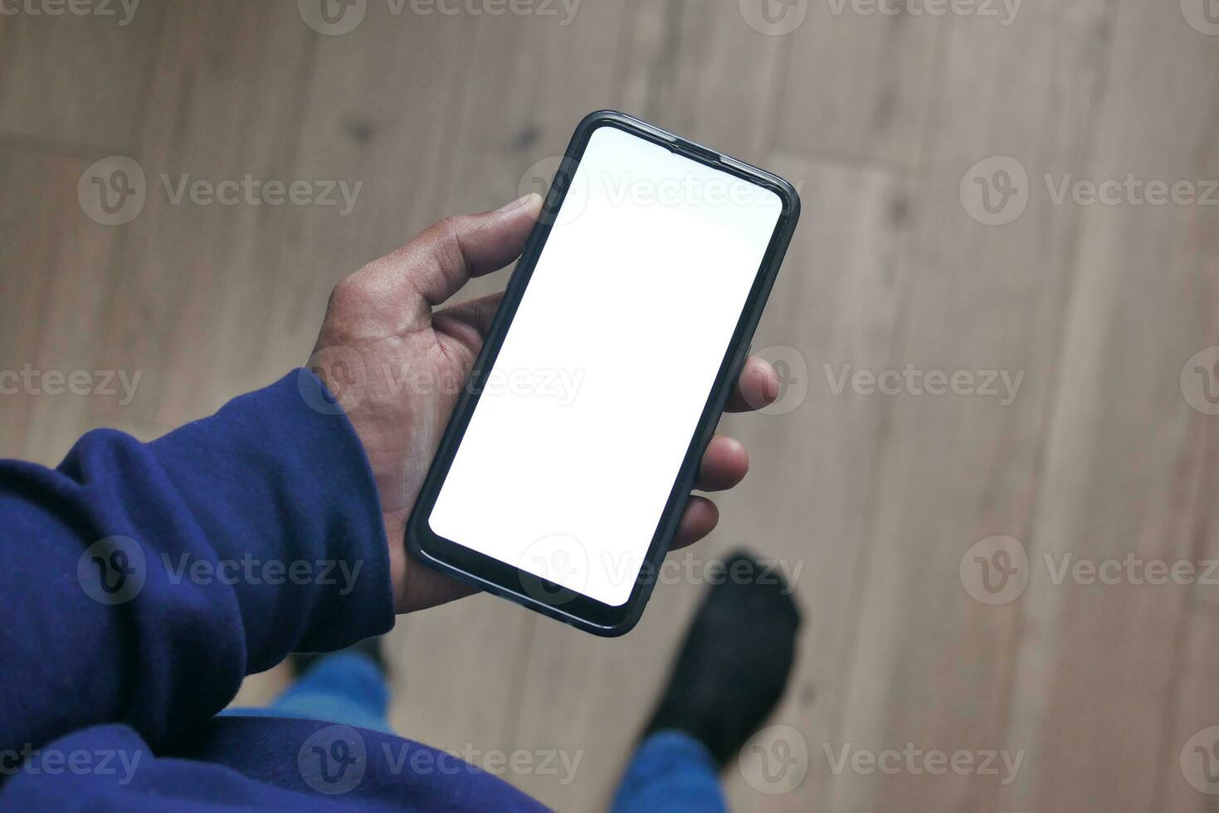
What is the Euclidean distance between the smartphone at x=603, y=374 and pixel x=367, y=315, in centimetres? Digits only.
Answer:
7.6
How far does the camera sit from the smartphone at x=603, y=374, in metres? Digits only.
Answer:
0.355
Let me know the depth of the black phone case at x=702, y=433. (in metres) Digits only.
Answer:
0.353
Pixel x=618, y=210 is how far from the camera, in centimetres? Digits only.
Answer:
35.5
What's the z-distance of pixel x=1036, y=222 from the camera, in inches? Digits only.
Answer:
18.5
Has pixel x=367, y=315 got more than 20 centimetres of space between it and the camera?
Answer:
Yes
